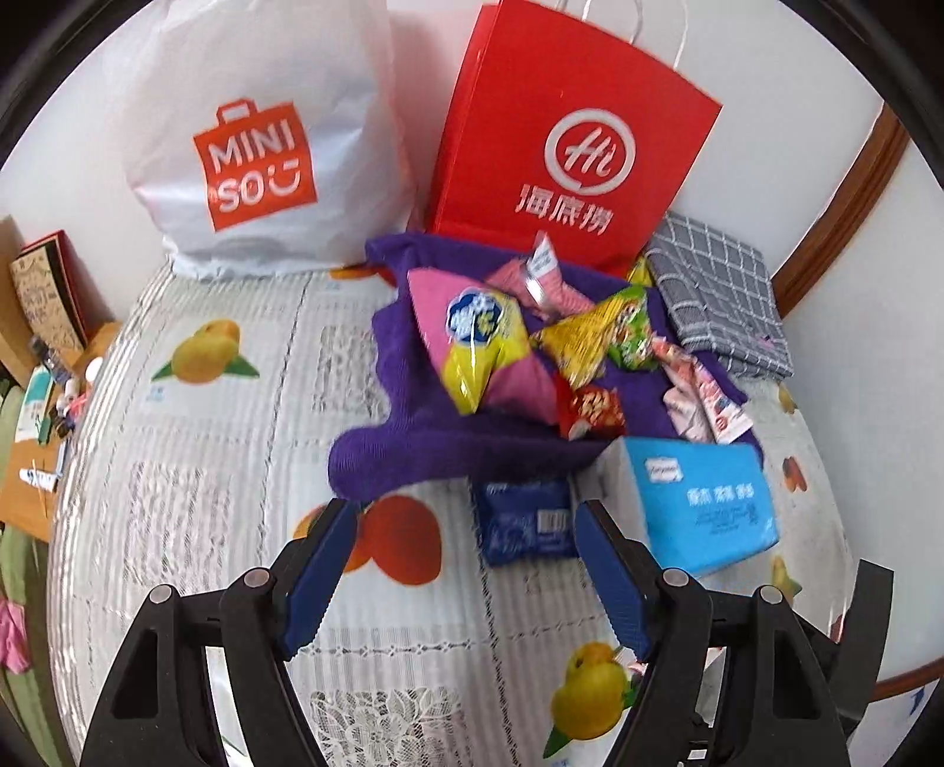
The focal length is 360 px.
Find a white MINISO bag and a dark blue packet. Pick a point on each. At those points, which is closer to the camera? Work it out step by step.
White MINISO bag: pixel (254, 148), depth ≈ 17.2 cm
Dark blue packet: pixel (525, 523), depth ≈ 19.5 cm
Comparison: 17.2 < 19.5
Closer to the camera: white MINISO bag
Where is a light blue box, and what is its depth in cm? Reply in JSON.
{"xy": [702, 502], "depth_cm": 17.8}
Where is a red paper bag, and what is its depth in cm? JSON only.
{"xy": [567, 136], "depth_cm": 22.5}
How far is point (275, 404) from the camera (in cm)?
21.1
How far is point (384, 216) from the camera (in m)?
0.272
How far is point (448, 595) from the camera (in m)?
0.177
